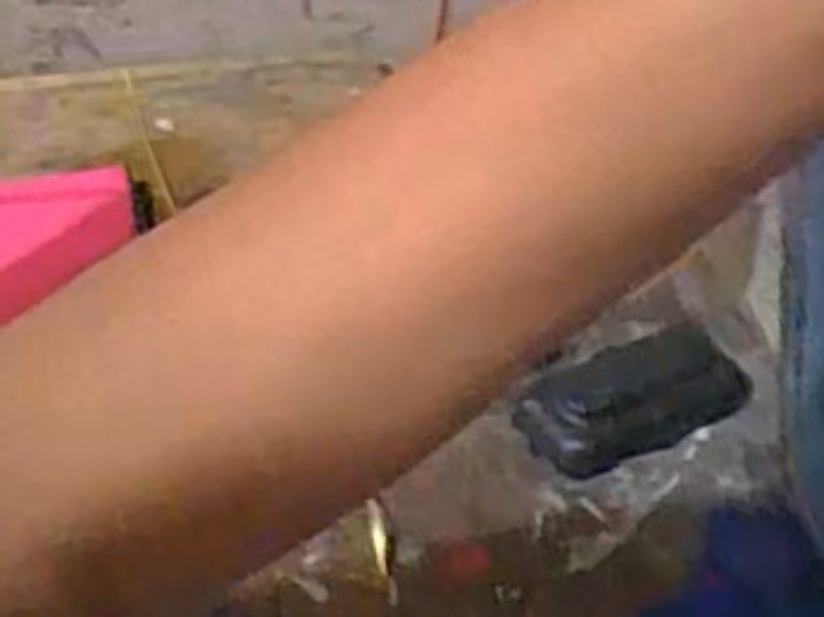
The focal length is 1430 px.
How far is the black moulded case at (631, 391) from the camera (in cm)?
66.5
